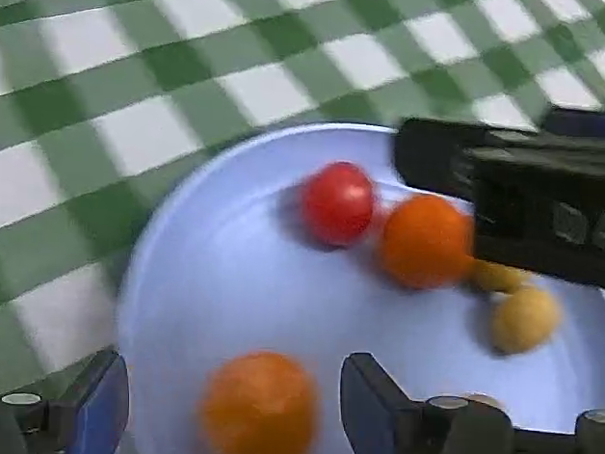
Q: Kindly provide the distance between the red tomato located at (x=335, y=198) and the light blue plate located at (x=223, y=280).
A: 5.2 cm
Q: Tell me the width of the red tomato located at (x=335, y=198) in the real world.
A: 2.8 cm
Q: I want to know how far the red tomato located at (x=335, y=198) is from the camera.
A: 26.4 cm
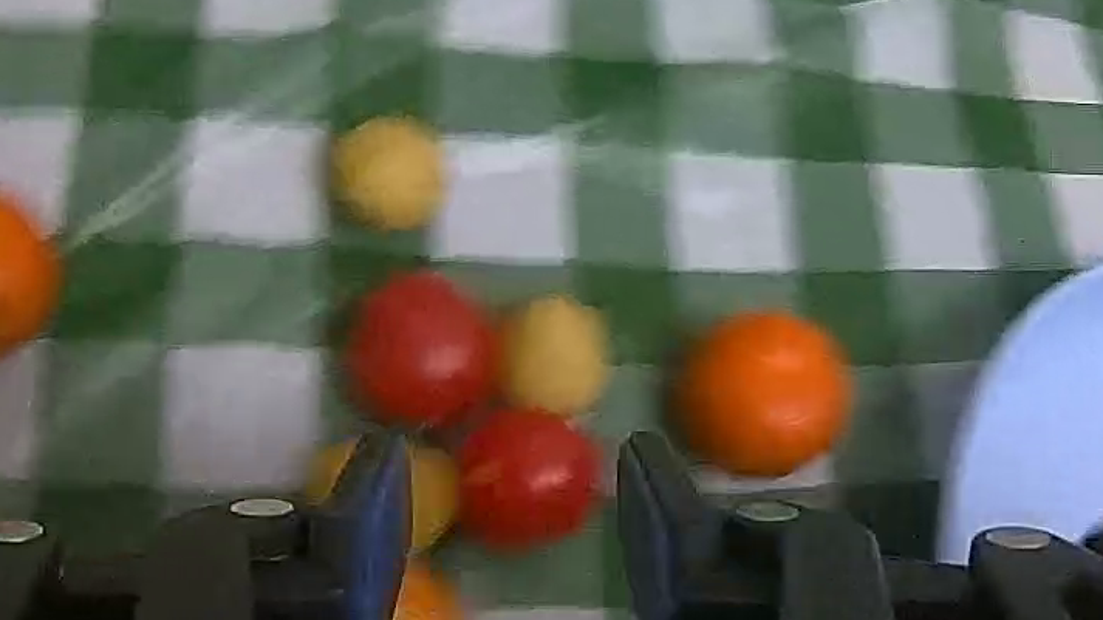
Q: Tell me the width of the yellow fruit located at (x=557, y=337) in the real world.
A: 2.3 cm
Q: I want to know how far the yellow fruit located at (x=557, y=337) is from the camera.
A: 24.0 cm
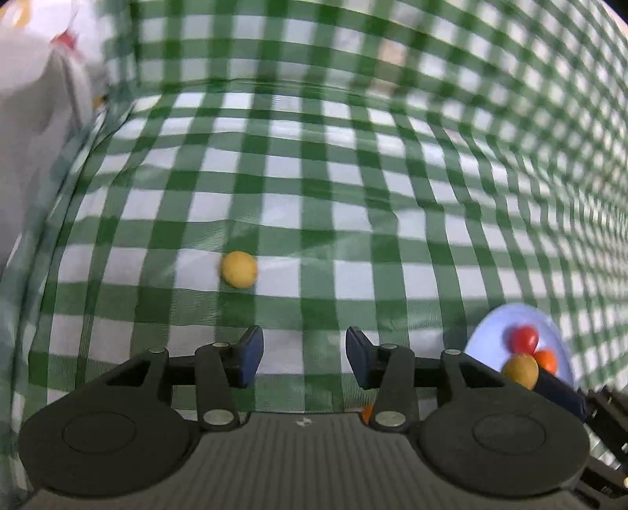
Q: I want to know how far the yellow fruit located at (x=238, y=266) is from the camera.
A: 19.3 cm
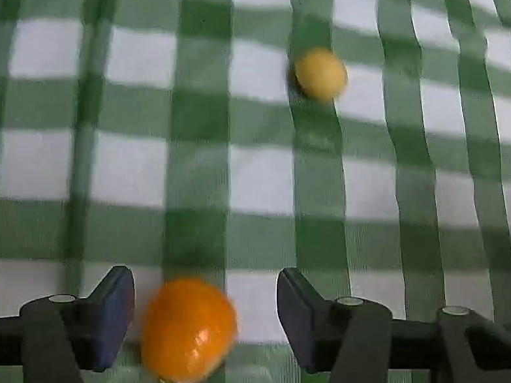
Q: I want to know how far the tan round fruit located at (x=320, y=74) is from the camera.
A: 23.4 cm
